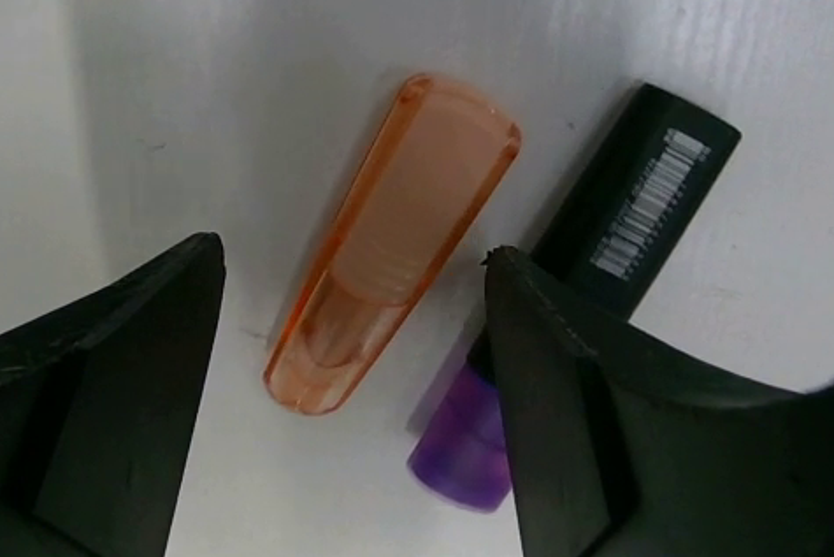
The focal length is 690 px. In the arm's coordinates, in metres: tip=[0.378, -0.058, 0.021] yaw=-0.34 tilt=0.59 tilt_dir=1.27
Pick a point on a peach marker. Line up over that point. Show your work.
Peach marker: at (392, 241)
Going straight down, the gripper lands at: (351, 257)
Error right in the image ≈ 0.009 m
Error up in the image ≈ 0.006 m
Image right, in the arm's axes = (cos(yaw), sin(yaw)) = (cos(-0.34), sin(-0.34)) = (0.943, -0.333)
Image up, in the arm's axes = (-sin(yaw), cos(yaw)) = (0.333, 0.943)
Move = error right * image right + error up * image up = 0.009 * (0.943, -0.333) + 0.006 * (0.333, 0.943) = (0.010, 0.003) m
Goal = tip + move = (0.378, -0.058) + (0.010, 0.003) = (0.388, -0.055) m
Length of the move = sqrt(0.010^2 + 0.003^2) = 0.010 m
Lined up before the move (within 0.02 m)? 0.010 < 0.02, so yes
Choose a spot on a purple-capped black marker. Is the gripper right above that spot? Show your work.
Purple-capped black marker: at (632, 201)
Going straight down, the gripper lands at: (351, 257)
Error right in the image ≈ 0.058 m
Error up in the image ≈ 0.015 m
Image right, in the arm's axes = (cos(yaw), sin(yaw)) = (cos(-0.34), sin(-0.34)) = (0.943, -0.333)
Image up, in the arm's axes = (-sin(yaw), cos(yaw)) = (0.333, 0.943)
Move = error right * image right + error up * image up = 0.058 * (0.943, -0.333) + 0.015 * (0.333, 0.943) = (0.060, -0.005) m
Goal = tip + move = (0.378, -0.058) + (0.060, -0.005) = (0.438, -0.063) m
Length of the move = sqrt(0.060^2 + (-0.005)^2) = 0.060 m
Lined up (within 0.02 m)? 0.060 >= 0.02, so no
